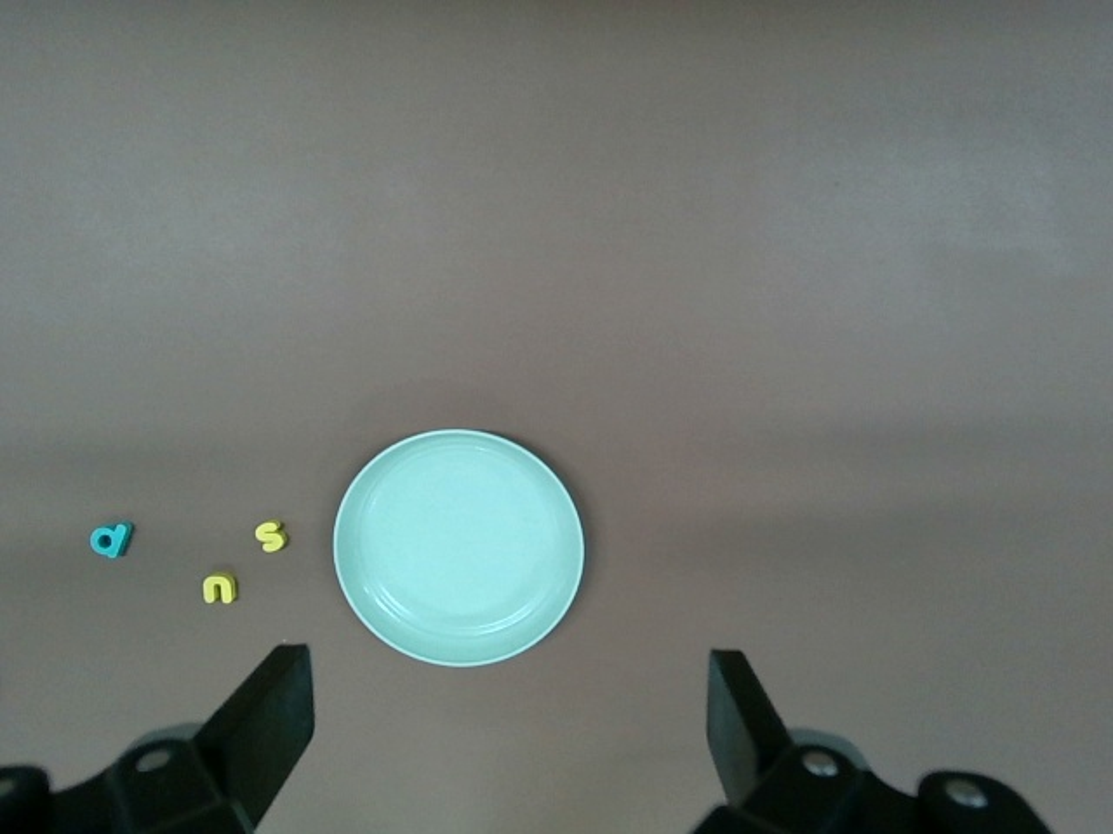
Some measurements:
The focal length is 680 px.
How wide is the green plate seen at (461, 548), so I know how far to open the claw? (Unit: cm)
Roughly 20.0 cm.
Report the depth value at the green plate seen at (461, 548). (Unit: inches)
The depth is 21.8 in.
